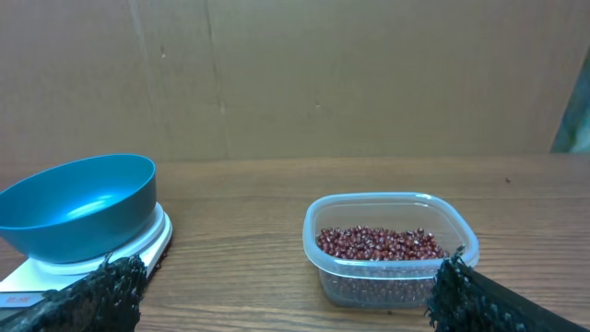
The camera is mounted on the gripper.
Question: Suppose the white scale @ 38,277 gets nudged to the right in the picture; would it end up more centred? Format: JSON
Answer: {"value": "yes"}

Question: If the teal bowl @ 76,208 were nudged toward the picture's centre line, which way would it travel, left or right? Format: JSON
Answer: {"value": "right"}

Question: To slide the teal bowl @ 76,208 toward the centre of the photo, which side of it should I push, left or right? Format: JSON
Answer: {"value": "left"}

